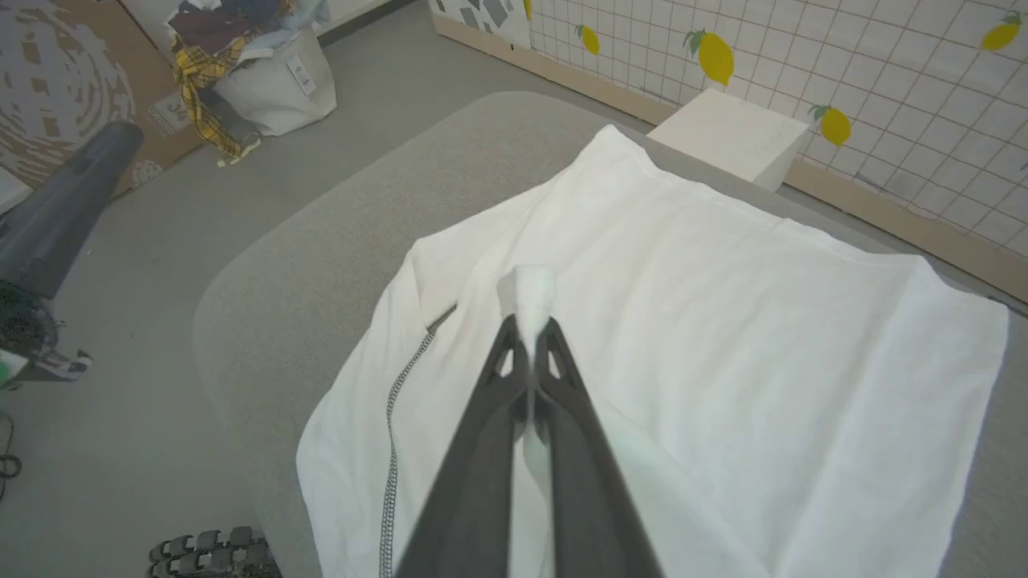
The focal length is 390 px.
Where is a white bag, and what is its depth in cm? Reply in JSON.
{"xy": [279, 93], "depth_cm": 126.4}
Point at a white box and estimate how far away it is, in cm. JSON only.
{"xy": [736, 135], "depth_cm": 73.8}
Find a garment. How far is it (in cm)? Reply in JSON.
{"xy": [787, 358], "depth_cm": 26.1}
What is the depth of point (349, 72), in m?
1.55
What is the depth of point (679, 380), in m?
0.26
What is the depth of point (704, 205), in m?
0.36
